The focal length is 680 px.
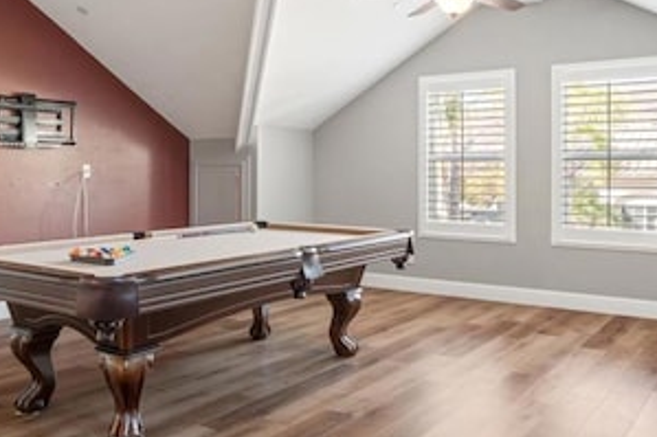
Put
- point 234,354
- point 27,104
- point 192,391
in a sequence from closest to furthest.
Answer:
point 192,391
point 234,354
point 27,104

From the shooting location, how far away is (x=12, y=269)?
2.93 m

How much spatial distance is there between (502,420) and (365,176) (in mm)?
3921

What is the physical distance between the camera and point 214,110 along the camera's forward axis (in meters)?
6.37

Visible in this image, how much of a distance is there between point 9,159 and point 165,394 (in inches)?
113

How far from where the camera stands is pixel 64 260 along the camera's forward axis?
3.31 meters

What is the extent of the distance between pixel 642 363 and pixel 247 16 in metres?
3.59

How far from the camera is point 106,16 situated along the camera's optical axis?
541cm

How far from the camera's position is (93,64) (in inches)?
239

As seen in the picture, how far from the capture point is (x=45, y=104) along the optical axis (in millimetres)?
5641

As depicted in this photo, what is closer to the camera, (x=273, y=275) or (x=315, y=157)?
(x=273, y=275)

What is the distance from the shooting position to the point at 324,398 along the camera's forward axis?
3648 millimetres

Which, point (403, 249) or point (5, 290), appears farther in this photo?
point (403, 249)

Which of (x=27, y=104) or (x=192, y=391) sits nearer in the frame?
(x=192, y=391)

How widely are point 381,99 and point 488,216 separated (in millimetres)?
1605

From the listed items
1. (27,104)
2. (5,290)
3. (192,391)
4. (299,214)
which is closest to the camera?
(5,290)

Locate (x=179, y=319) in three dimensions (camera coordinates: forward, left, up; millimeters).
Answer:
(3132, 692, -459)

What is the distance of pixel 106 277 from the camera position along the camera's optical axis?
267 cm

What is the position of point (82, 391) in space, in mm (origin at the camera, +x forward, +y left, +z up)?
(3689, 1335, -931)

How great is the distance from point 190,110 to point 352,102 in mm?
1698

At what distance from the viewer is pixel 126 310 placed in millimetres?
2632

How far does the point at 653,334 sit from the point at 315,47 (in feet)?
11.2

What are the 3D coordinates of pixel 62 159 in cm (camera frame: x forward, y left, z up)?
(587, 235, 53)
